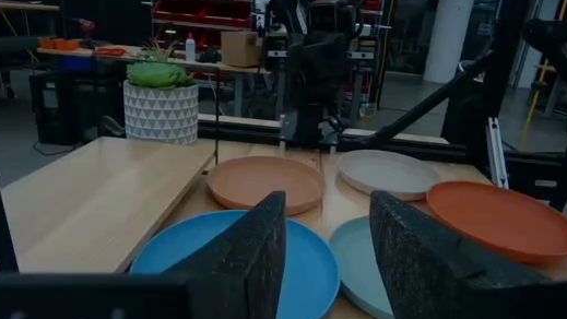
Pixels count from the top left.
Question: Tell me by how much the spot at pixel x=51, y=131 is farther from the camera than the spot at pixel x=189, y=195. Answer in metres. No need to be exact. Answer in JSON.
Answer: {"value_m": 2.22}

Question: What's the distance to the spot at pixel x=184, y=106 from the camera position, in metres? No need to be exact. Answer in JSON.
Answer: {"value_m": 0.64}

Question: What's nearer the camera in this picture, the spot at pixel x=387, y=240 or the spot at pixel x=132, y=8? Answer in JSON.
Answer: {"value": "spot at pixel x=387, y=240"}

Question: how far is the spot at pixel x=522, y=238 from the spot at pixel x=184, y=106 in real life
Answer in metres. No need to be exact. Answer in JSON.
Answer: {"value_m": 0.57}

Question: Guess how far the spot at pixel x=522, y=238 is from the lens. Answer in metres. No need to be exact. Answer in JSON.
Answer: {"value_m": 0.46}

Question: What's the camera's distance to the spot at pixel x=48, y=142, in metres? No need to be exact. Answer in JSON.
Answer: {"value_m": 2.72}

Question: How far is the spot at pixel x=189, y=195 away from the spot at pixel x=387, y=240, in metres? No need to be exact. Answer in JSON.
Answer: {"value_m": 0.47}

